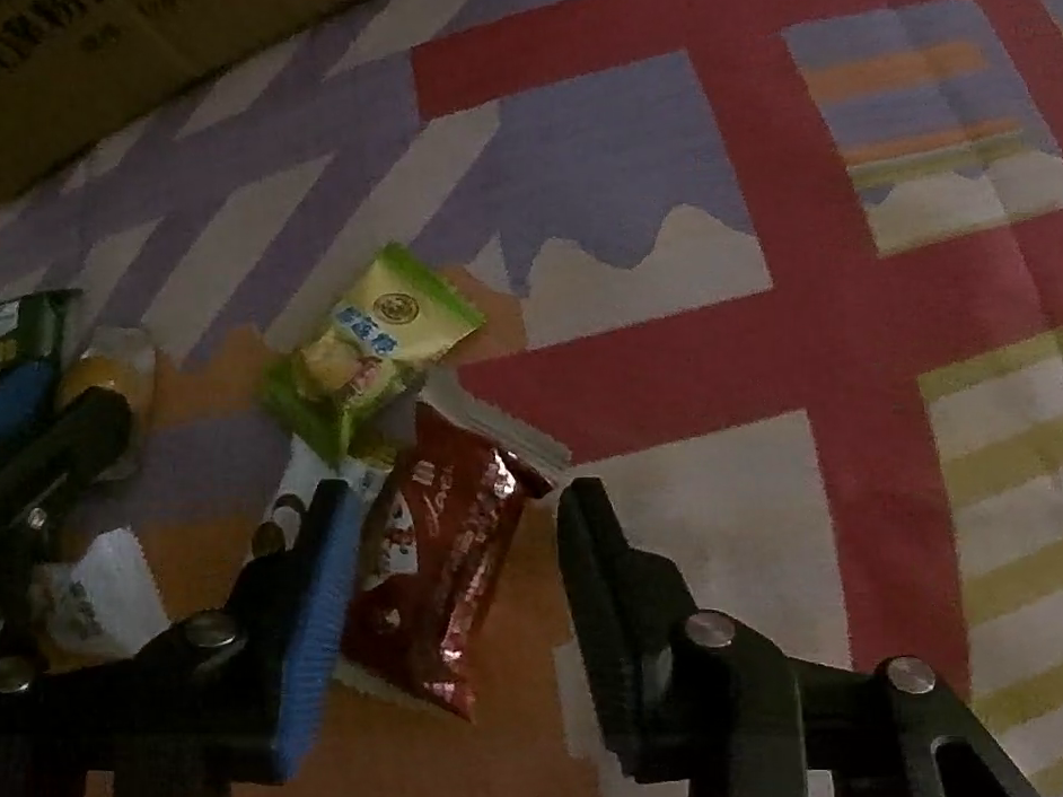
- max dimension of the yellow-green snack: 5 centimetres
